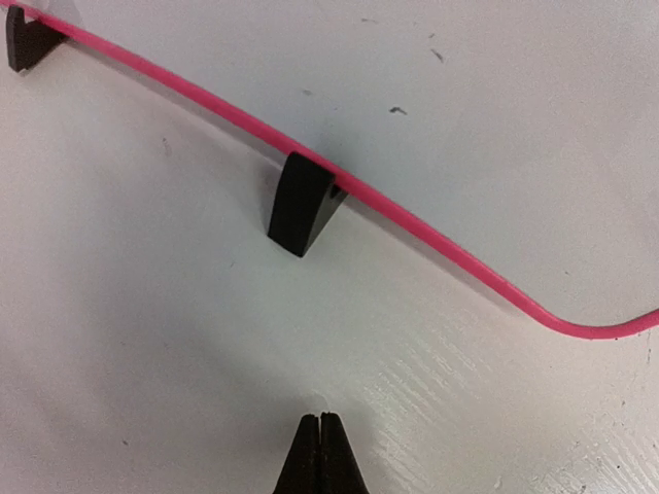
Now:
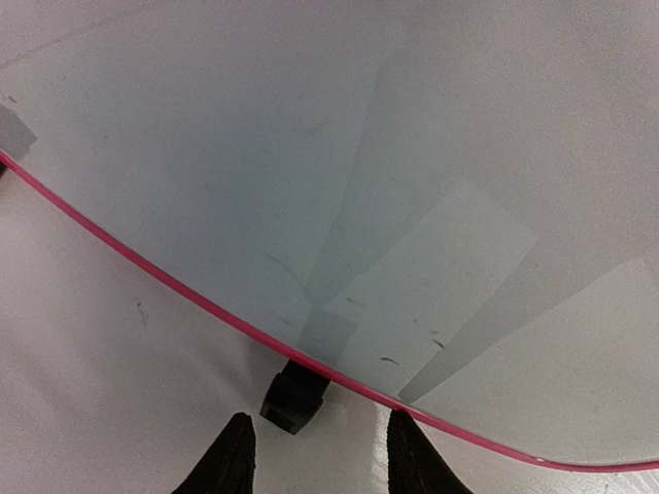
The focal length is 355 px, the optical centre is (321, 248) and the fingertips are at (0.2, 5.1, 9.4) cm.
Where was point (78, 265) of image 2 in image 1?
[112, 113]
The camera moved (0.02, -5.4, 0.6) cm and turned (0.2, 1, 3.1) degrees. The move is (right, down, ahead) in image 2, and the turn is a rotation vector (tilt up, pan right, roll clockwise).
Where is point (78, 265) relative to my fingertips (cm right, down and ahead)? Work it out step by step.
In image 1: (112, 113)
Lens distortion: too large to triangulate
Depth ≈ 10.6 cm
Right of the camera ≈ -8.6 cm
Down from the camera ≈ 0.6 cm
From the fingertips = (right, down, depth) - fingertips = (-8.6, 0.6, 10.6) - (0.2, 5.1, 9.4) = (-8.8, -4.5, 1.2) cm
Between the fingers? no
